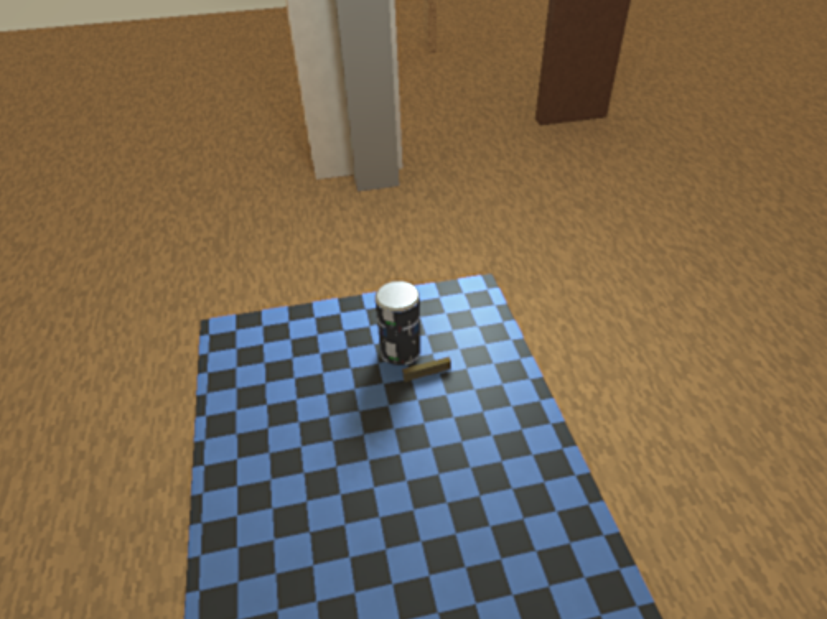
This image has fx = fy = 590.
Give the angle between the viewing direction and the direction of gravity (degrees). 48
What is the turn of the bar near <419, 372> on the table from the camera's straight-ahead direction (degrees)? 73
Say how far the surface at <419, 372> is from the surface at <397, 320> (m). 0.097
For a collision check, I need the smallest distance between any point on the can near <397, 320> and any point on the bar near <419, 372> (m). 0.019
